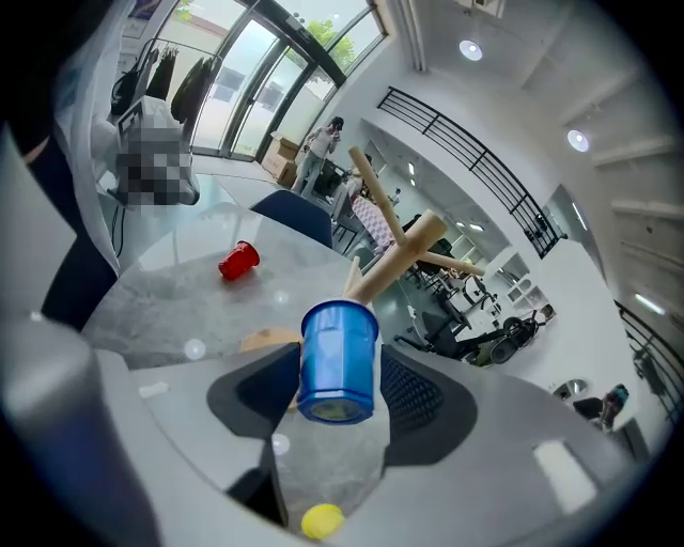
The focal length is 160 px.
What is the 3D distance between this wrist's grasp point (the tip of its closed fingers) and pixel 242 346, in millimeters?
254

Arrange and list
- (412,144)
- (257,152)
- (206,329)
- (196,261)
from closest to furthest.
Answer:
(206,329) < (196,261) < (257,152) < (412,144)

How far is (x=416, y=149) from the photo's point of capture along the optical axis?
336.4cm

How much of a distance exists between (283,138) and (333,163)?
53.42 inches

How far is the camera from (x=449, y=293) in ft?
10.743

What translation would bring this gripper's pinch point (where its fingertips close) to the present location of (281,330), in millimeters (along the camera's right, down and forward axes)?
(-127, 89, 219)

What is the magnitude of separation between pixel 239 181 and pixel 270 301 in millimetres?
2643

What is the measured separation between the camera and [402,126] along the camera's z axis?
10.819 ft

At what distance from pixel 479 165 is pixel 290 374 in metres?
5.127

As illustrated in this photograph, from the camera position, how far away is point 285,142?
103.13 inches

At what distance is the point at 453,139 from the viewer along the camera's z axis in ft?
9.646

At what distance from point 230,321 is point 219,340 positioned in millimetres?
45

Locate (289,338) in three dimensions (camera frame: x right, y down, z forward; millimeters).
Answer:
(-116, 156, 321)

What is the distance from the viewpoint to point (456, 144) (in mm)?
2963

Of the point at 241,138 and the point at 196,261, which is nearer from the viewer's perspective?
the point at 196,261

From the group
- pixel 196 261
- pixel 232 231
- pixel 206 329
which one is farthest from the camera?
pixel 232 231

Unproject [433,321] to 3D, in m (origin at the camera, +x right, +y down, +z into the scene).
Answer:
(0.956, 0.583, 1.518)

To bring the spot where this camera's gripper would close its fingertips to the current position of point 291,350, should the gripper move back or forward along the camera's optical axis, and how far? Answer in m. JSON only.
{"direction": "back", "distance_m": 0.024}

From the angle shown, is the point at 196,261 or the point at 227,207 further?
the point at 227,207

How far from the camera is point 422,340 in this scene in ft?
6.472

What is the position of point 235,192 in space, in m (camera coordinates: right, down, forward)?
(-1.432, -0.978, 1.817)

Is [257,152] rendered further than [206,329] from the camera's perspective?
Yes

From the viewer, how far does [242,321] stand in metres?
0.287

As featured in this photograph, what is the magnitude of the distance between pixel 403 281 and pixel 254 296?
313.7cm

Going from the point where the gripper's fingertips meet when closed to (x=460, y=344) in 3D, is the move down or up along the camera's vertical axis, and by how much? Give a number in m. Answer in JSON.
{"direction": "down", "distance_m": 0.664}

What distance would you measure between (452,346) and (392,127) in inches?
194.48

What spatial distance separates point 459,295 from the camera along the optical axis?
3184mm
